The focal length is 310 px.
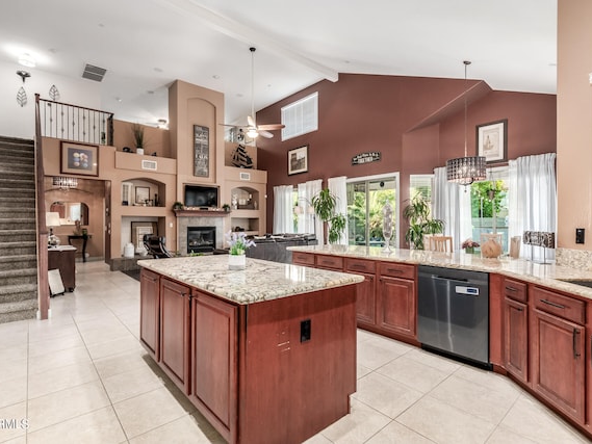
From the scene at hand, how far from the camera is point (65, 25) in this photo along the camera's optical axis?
252 inches

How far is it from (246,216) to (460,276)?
905cm

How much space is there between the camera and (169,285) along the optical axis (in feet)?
7.61

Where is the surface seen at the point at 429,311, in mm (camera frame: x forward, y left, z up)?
(3018, -1284, -865)

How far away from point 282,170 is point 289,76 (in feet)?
9.96

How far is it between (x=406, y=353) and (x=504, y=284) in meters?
1.13

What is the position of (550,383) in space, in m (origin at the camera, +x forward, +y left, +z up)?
(2.13, -1.72, -1.09)

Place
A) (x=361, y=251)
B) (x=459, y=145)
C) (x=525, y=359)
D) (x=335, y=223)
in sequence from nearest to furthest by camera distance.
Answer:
(x=525, y=359) < (x=361, y=251) < (x=459, y=145) < (x=335, y=223)

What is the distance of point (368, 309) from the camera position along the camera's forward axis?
352 centimetres

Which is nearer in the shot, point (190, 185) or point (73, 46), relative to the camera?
point (73, 46)

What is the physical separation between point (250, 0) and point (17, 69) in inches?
309

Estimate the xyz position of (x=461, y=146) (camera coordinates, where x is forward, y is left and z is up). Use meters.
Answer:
(6.98, -3.68, 1.69)

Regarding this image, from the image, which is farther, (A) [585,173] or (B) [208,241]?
(B) [208,241]

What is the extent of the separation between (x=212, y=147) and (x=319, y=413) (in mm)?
9449

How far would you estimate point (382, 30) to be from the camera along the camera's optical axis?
4.67 m

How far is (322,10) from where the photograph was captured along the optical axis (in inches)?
185

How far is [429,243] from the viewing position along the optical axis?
4.31 meters

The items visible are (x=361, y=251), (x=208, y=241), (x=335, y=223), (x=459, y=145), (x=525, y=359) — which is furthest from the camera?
(x=208, y=241)

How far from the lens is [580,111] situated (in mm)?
2601

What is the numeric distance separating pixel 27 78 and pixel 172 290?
1023 cm

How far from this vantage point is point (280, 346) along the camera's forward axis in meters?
1.72

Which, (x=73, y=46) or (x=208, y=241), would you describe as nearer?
(x=73, y=46)

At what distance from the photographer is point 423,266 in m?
3.05
